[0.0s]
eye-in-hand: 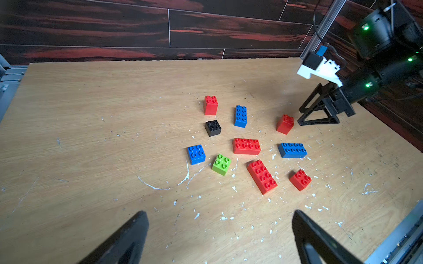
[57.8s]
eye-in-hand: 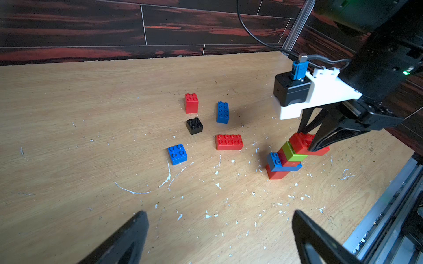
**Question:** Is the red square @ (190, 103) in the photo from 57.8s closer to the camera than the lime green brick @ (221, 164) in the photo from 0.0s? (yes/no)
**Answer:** no

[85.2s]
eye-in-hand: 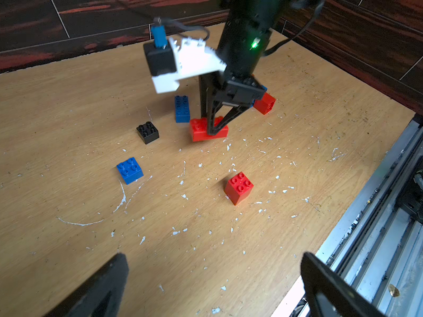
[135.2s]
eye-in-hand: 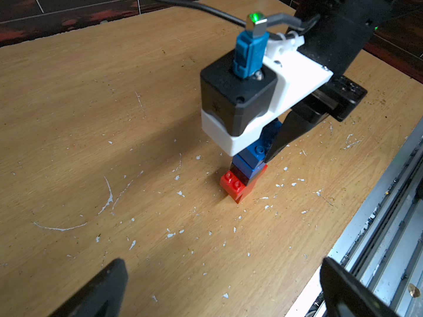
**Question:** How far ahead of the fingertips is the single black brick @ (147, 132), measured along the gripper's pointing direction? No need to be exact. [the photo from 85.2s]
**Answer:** roughly 27 centimetres

